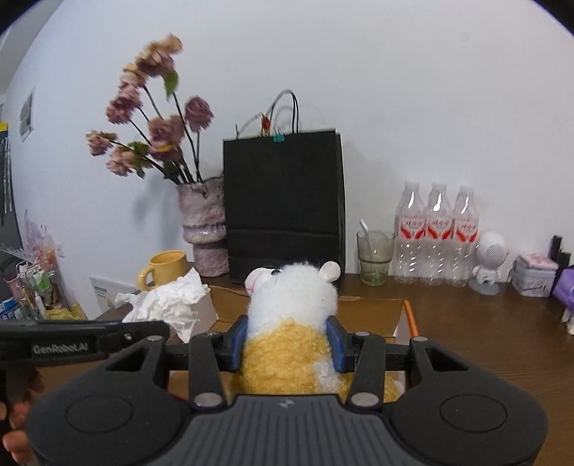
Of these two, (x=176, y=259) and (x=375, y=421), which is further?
(x=176, y=259)

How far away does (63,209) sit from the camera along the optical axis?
103.9cm

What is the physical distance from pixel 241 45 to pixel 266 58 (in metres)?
0.090

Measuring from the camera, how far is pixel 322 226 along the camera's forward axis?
514mm

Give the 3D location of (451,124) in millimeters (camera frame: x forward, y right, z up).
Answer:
(452, 359, 292)

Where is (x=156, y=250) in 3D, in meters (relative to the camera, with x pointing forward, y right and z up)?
(0.859, -0.465, 0.023)

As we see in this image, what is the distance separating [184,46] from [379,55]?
1.819 ft

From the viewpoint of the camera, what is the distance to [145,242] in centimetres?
86.7

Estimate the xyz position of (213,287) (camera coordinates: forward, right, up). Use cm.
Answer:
(45.0, -12.9, -5.2)

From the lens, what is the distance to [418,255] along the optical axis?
0.538m

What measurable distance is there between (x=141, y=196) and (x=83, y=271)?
0.739 metres

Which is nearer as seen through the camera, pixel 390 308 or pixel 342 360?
pixel 342 360

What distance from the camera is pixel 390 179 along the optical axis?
54.7 cm

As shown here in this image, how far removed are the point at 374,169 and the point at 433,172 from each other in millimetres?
138

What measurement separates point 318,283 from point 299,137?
0.414 metres

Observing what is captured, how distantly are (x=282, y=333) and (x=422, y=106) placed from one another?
0.587m

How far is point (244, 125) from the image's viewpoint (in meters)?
0.610

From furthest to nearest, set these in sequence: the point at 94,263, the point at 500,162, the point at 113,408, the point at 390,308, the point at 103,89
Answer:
1. the point at 94,263
2. the point at 103,89
3. the point at 500,162
4. the point at 390,308
5. the point at 113,408

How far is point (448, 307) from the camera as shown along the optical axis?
45.5 centimetres

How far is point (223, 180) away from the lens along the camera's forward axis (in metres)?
0.558

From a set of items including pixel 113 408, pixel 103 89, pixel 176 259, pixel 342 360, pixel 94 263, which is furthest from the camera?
pixel 94 263

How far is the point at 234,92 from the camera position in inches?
22.90
